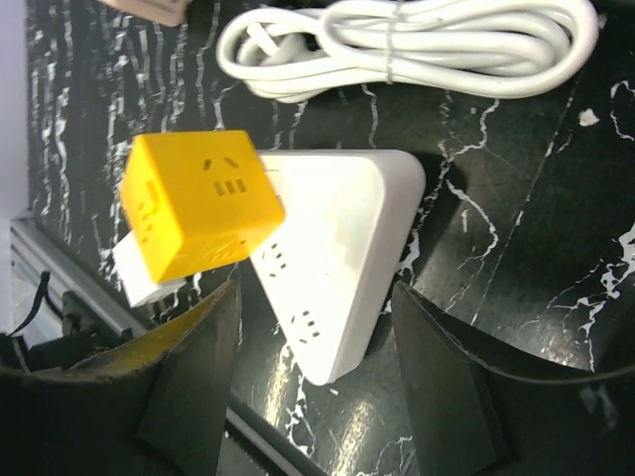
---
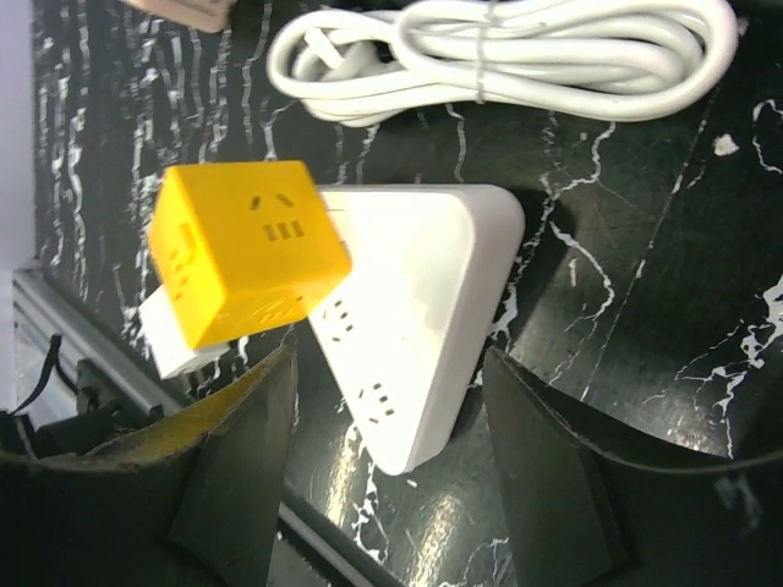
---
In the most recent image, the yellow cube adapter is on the left.
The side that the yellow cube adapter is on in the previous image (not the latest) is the left.
